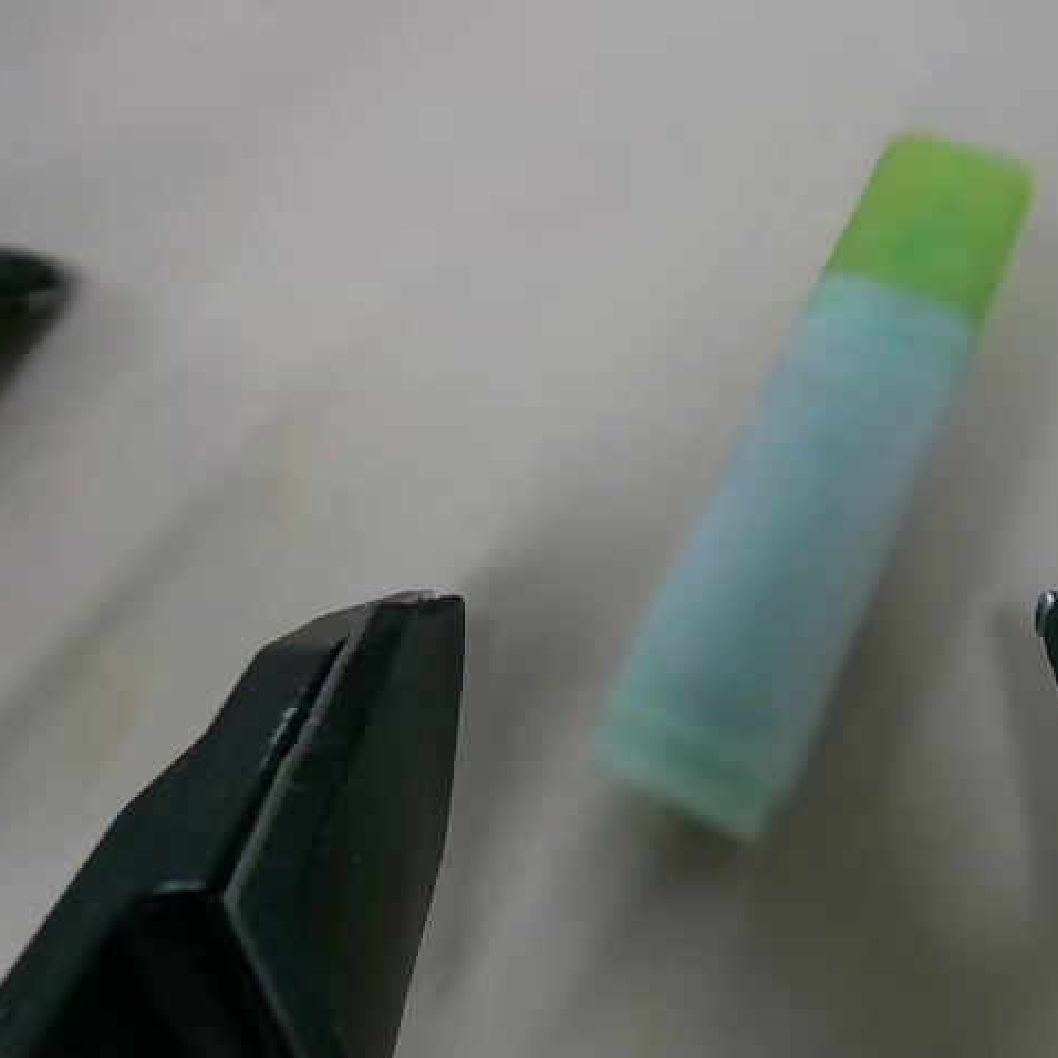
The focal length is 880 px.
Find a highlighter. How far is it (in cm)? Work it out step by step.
Location: (824, 499)
Edge pixels: (741, 442), (904, 511)
Span in the image = sqrt((904 - 741)**2 + (511 - 442)**2) = 177 px
Actual span ~ 2.3 cm
Depth = focal length * actual span / span in the image = 880 * 2.3 / 177 = 11.4 cm
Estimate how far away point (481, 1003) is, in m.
0.094
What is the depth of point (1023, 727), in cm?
10.8
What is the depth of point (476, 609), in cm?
11.6
